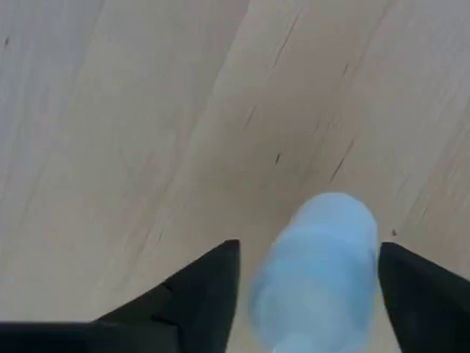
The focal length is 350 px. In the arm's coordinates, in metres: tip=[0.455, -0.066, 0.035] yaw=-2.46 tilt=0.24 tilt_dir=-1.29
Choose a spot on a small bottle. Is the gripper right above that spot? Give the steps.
Small bottle: at (313, 285)
Going straight down, the gripper lands at: (311, 259)
Offset right in the image: about -0.005 m
Offset up in the image: about 0.004 m
Image right, in the arm's axes = (cos(yaw), sin(yaw)) = (cos(-2.46), sin(-2.46)) = (-0.777, -0.630)
Image up, in the arm's axes = (-sin(yaw), cos(yaw)) = (0.630, -0.777)
Move = offset right * image right + offset up * image up = -0.005 * (-0.777, -0.630) + 0.004 * (0.630, -0.777) = (0.006, 0.000) m
Target = tip + move = (0.455, -0.066) + (0.006, 0.000) = (0.461, -0.066) m
Length of the move = sqrt(0.006^2 + 0.000^2) = 0.006 m
Lined up (within 0.02 m)? 0.006 < 0.02, so yes
